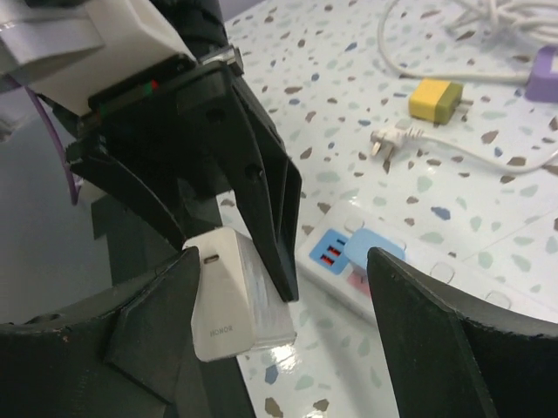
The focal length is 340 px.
How far is the purple power strip located at (543,80) in front of your fingers, counting only the gripper's forward direction? Measure in cm.
Around 23.5 centimetres
Need the left-right offset of the purple power strip located at (543,80) wrt the fingertips. Measure in cm.
Right 25.6 centimetres
